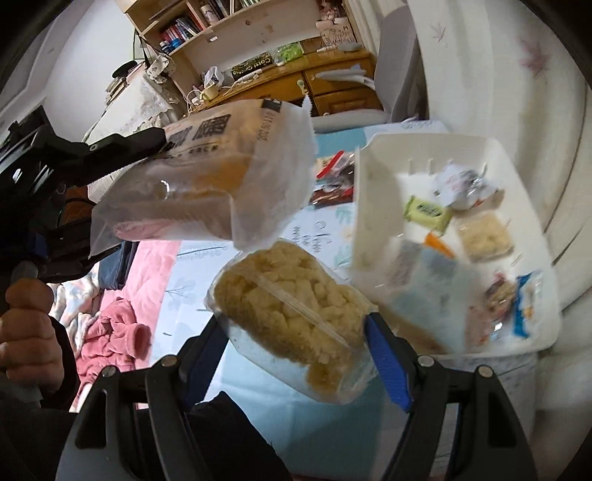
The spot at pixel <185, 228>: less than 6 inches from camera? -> Yes
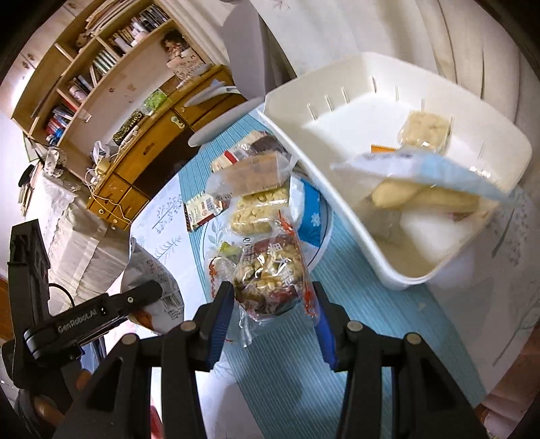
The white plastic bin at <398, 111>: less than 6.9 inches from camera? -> No
